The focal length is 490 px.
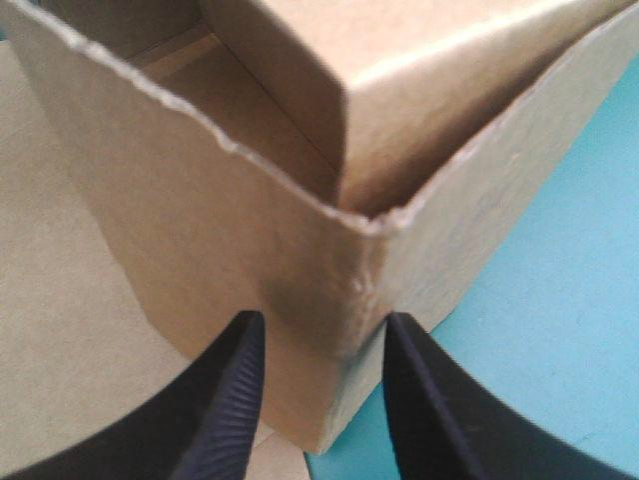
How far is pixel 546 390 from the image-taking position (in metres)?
0.238

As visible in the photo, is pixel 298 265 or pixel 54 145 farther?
pixel 54 145

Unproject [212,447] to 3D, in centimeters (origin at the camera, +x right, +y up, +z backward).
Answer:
(-1.5, -3.2, -7.0)

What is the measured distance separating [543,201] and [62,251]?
0.280 metres

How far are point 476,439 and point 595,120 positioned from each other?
28.0 centimetres

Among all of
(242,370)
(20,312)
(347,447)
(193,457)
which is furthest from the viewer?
(20,312)

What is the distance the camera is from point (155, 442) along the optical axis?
0.067m

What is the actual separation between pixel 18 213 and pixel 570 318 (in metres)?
0.323

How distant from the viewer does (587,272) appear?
0.848ft

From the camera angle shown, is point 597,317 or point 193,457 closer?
point 193,457

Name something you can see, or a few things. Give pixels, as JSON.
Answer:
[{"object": "box", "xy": [200, 221]}]

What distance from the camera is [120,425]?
0.236 ft

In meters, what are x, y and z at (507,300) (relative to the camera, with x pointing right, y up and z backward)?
(0.098, -0.043, -0.257)

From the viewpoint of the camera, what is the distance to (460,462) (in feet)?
0.210

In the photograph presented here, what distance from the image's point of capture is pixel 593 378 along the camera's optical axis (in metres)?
0.238

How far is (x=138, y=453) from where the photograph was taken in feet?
0.208

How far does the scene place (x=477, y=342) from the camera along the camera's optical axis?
0.819ft

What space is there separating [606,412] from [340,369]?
0.569 feet
